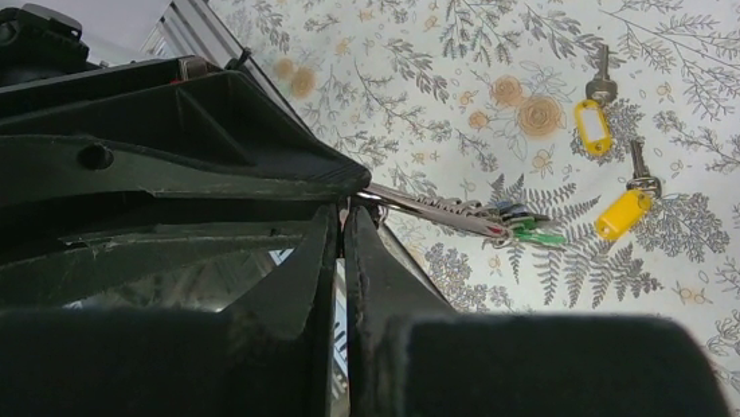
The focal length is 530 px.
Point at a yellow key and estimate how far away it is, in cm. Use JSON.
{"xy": [631, 206], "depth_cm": 42.2}
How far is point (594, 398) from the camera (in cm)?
3.1
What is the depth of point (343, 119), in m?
0.604
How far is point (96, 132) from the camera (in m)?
0.166
